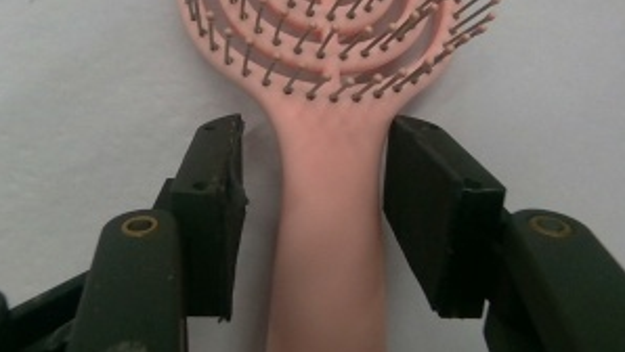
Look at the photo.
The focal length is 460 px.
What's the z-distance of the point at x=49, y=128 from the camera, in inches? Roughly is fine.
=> 4 in.
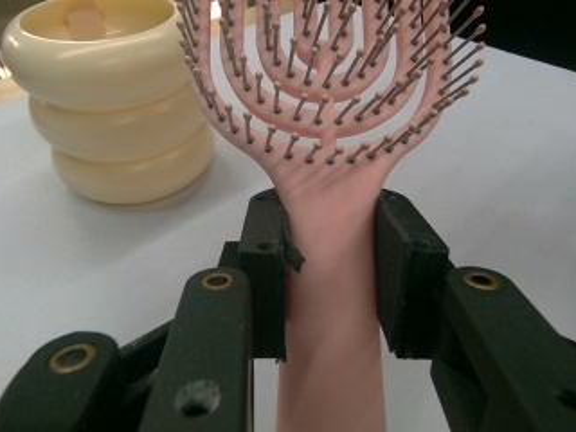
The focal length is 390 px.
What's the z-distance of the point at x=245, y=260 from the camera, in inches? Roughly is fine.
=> 3 in.
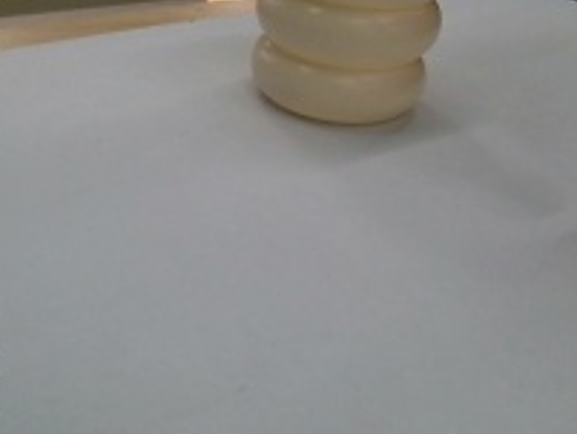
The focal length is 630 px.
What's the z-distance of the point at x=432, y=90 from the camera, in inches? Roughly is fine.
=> 16 in.
